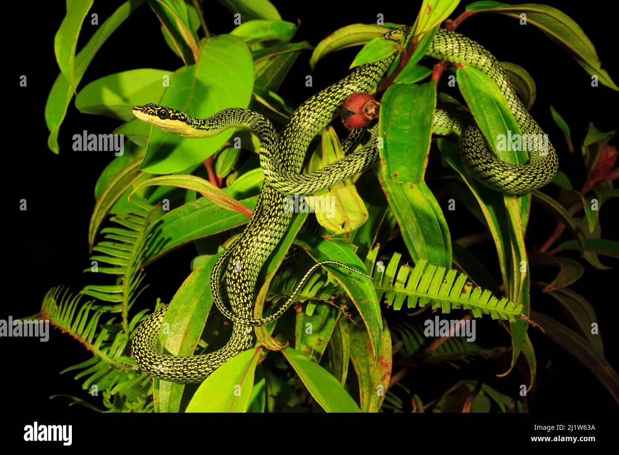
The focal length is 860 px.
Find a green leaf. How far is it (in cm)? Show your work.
Position in the image: (411, 171)
Opposite edges: (398, 84), (432, 262)
Span in pixels = sqrt((432 - 398)^2 + (262 - 84)^2) = 181 px
Real span ≈ 9.7 cm
Depth = focal length * real span / span in pixels = 860 * 9.7 / 181 = 46.1 cm
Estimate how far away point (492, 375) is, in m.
0.60
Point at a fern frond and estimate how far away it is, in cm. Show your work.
Position in the image: (436, 288)
Opposite edges: (367, 269), (522, 312)
Span in pixels = sqrt((522 - 367)^2 + (312 - 269)^2) = 161 px
Real span ≈ 8.3 cm
Depth = focal length * real span / span in pixels = 860 * 8.3 / 161 = 44.3 cm
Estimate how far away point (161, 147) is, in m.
0.47
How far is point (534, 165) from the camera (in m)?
0.49
